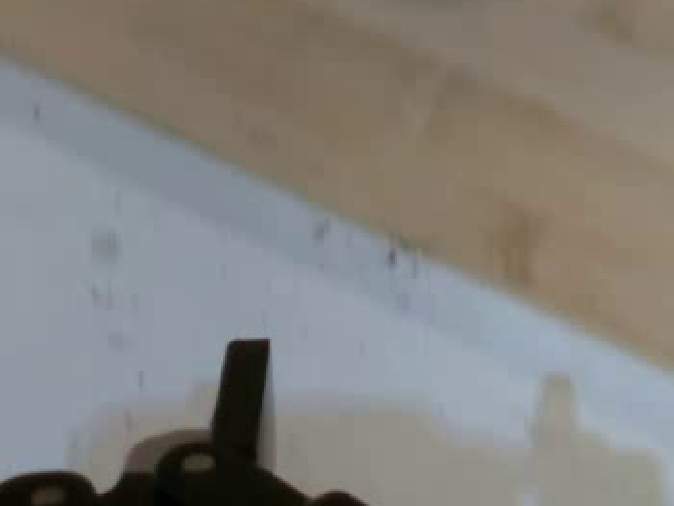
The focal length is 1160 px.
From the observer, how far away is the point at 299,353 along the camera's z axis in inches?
12.77

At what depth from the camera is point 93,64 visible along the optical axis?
33.1cm

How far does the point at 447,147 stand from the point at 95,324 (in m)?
0.111

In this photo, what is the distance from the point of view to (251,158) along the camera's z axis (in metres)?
0.327

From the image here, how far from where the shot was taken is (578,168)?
0.319 metres

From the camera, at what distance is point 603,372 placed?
31.7cm

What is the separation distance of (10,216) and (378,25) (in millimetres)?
119

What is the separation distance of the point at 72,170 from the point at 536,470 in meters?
0.153

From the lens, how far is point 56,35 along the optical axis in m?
0.333

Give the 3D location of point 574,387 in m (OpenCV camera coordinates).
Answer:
(0.064, 0.036, 0.318)

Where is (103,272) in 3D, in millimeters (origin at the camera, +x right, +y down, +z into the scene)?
(-66, 5, 330)

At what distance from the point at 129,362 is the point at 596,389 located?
12.8 cm

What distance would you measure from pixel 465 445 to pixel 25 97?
15.9cm

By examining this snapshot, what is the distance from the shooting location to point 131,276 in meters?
0.329

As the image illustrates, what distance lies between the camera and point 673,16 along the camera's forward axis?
0.317m

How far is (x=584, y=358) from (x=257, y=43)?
125 millimetres

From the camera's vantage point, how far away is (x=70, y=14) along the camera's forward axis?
332 millimetres

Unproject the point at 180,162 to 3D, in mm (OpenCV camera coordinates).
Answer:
(-45, -26, 330)
